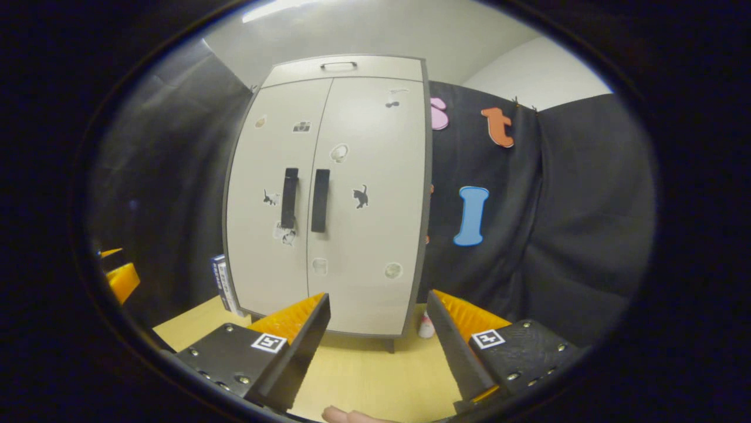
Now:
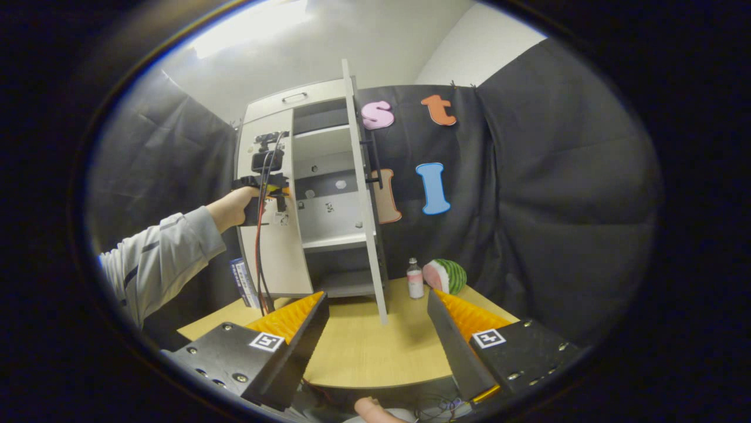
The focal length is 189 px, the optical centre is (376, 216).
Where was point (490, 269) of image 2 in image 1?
[495, 306]
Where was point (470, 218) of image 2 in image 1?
[497, 256]
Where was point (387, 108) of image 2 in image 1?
[442, 108]
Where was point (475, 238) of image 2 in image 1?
[493, 276]
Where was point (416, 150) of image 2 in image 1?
[465, 167]
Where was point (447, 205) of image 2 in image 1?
[479, 239]
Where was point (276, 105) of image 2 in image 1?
[312, 71]
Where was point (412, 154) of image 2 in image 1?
[459, 171]
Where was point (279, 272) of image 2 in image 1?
[270, 297]
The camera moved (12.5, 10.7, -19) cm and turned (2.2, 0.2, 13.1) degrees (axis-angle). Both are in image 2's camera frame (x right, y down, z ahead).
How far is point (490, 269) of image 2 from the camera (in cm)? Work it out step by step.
Same point in image 1: (495, 306)
Lens distortion: too large to triangulate
Estimated depth: about 109.8 cm
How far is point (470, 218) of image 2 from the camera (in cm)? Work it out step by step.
Same point in image 1: (497, 256)
Lens distortion: too large to triangulate
Estimated depth: about 103.0 cm
